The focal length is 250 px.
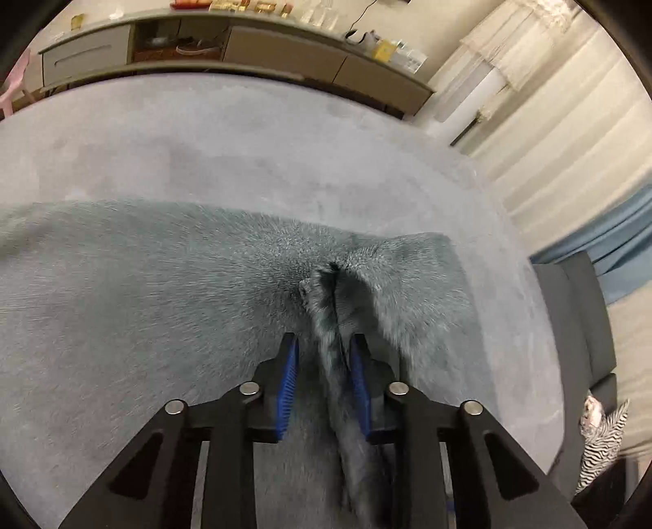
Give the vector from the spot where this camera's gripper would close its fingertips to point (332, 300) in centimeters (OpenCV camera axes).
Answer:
(0.5, -2.2, 1.1)

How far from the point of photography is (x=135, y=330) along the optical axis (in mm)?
105

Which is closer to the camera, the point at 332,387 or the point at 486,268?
the point at 332,387

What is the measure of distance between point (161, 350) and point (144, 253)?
0.060 m

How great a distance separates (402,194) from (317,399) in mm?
218

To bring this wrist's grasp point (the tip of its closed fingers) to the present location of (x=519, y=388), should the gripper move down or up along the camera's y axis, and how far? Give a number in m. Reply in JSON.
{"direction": "down", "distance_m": 0.093}

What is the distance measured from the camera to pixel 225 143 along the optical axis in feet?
0.608

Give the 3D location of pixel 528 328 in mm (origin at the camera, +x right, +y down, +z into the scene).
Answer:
(292, 70, 269)

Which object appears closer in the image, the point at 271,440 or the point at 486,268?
the point at 271,440

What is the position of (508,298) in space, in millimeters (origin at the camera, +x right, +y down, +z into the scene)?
(241, 25, 267)

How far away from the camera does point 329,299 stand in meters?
0.142

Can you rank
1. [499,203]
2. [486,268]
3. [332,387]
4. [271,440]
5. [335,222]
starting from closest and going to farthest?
[271,440]
[332,387]
[335,222]
[486,268]
[499,203]

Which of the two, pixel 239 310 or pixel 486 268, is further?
pixel 486 268

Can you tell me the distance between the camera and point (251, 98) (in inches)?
9.14

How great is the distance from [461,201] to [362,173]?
0.597 ft

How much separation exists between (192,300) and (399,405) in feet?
0.374

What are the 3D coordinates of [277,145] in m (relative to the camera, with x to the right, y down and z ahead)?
(-0.043, -0.124, 0.208)

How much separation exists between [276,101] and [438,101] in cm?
157.7

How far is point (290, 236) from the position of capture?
16.9cm

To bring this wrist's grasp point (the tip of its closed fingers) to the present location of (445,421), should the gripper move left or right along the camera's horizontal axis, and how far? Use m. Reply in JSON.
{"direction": "right", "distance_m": 0.040}

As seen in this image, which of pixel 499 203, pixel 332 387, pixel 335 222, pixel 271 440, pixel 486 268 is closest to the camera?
pixel 271 440

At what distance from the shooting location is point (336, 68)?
3.132ft

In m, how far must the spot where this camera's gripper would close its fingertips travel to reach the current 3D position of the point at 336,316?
0.018

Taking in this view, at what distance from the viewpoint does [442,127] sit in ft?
4.339

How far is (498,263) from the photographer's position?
0.292m

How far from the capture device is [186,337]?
11.5 cm

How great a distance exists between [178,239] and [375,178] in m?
0.194
